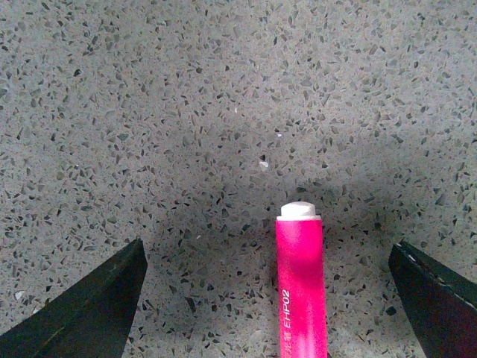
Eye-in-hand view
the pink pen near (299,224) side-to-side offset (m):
0.01 right
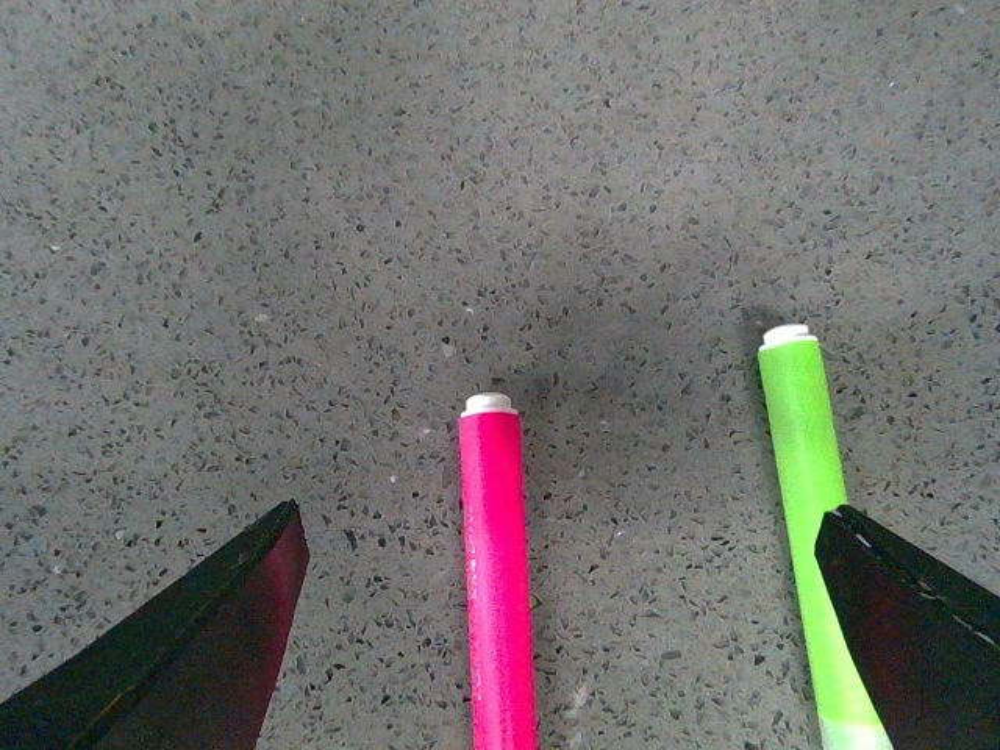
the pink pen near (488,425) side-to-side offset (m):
0.01 left
